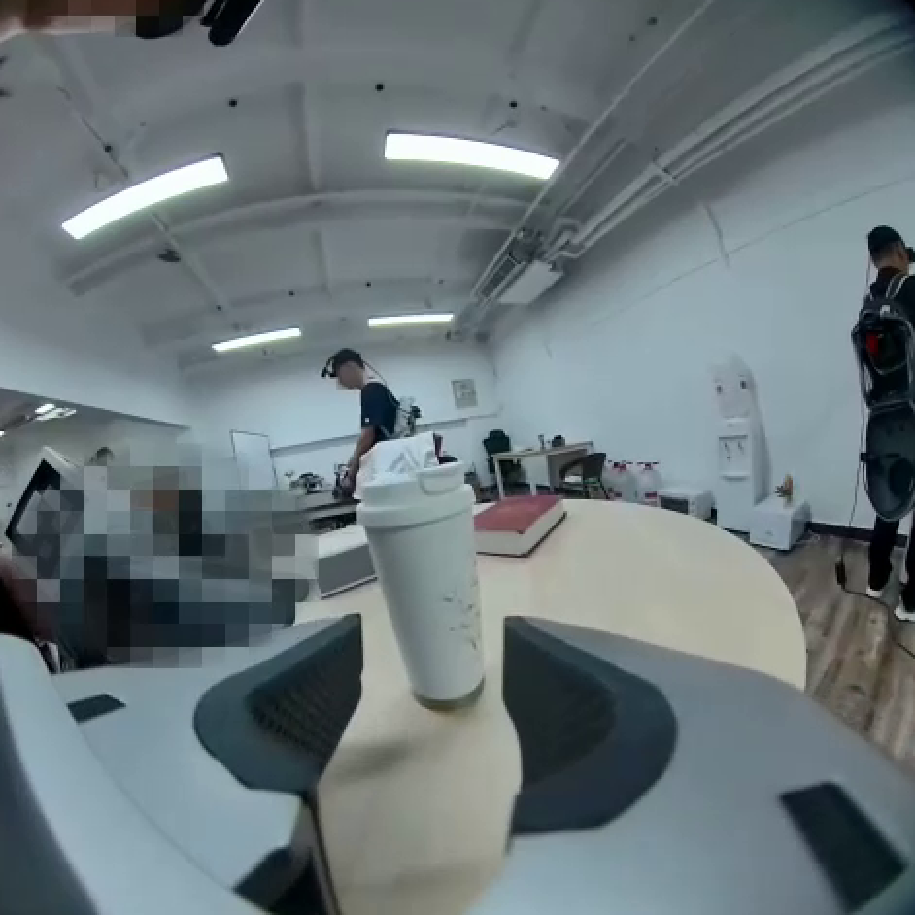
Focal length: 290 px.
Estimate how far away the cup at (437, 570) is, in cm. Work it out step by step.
Physical size ≈ 7.3 cm
Edges: (375, 575), (476, 568)
Size in pixels = √((476 - 375)² + (575 - 568)²) = 101 px
Distance = focal length · physical size / size in pixels = 290 · 7.3 / 101 = 21.0 cm
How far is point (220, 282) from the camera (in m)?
2.818
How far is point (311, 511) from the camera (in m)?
1.683
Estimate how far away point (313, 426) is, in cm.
490.1
